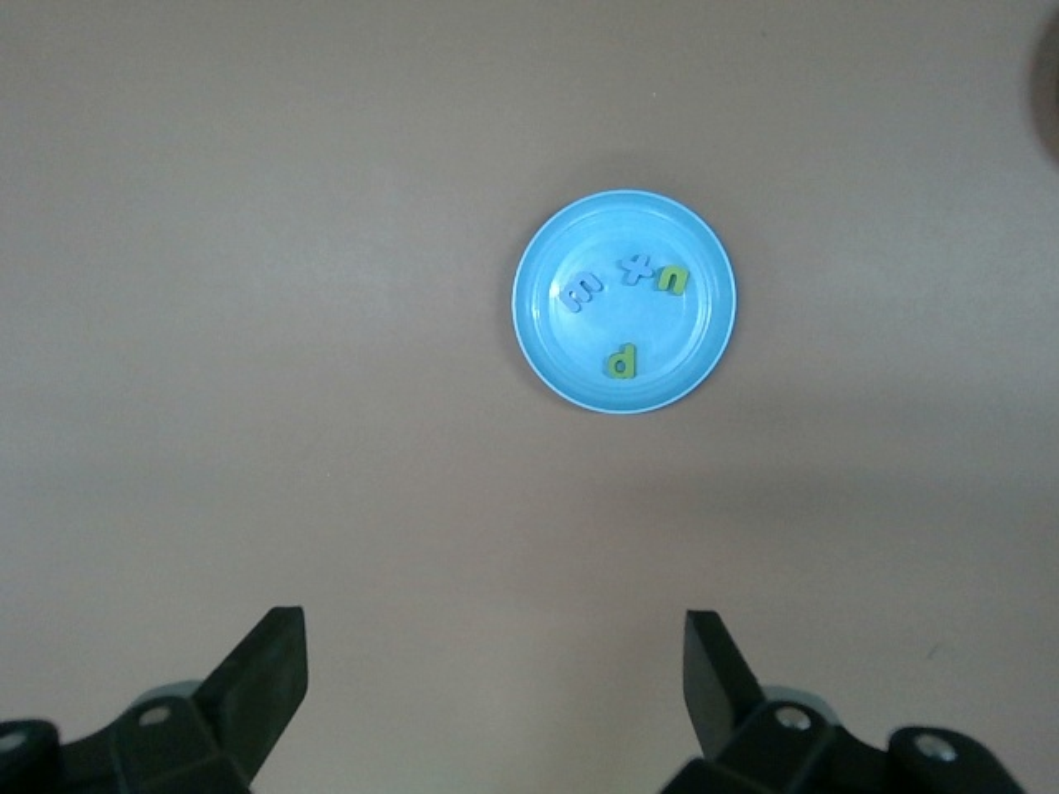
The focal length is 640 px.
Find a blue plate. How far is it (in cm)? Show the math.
Pixel: (692, 358)
Opposite edges: (512, 302), (737, 302)
Apparent size = 737 − 512 = 225 px
Actual size ≈ 20.0 cm
Depth = focal length × actual size ÷ apparent size = 640 × 20.0 ÷ 225 = 56.9 cm
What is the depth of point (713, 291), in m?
0.58
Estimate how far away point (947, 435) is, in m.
0.60
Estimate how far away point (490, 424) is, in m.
0.62
